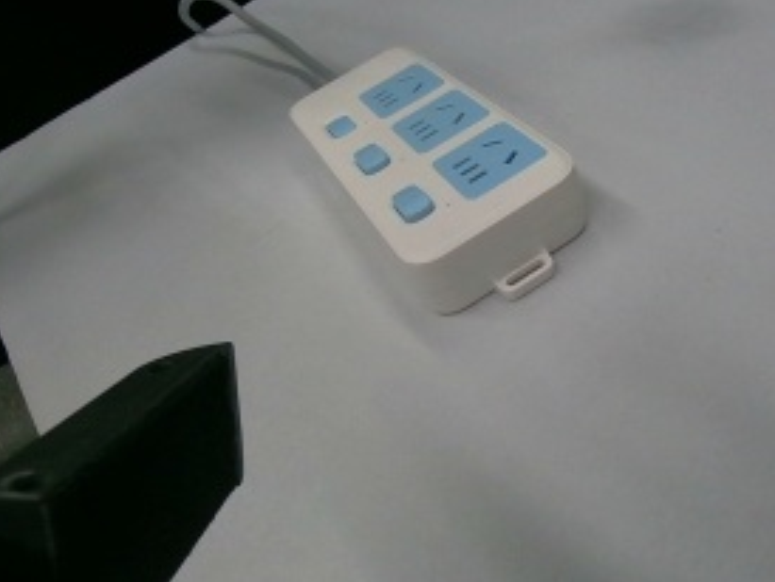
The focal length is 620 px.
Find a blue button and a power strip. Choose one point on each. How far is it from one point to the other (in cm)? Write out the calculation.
Blue button: pixel (411, 202), depth ≈ 22.2 cm
Power strip: pixel (462, 185), depth ≈ 22.1 cm
Difference across the image ≈ 1.9 cm
Depth difference = 22.2 - 22.1 = 0.1 cm
Distance = √(difference across the image² + depth difference²) = √(1.9² + 0.1²) = 1.9 cm
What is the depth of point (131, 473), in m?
0.07
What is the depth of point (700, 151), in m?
0.24
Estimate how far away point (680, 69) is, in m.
0.28
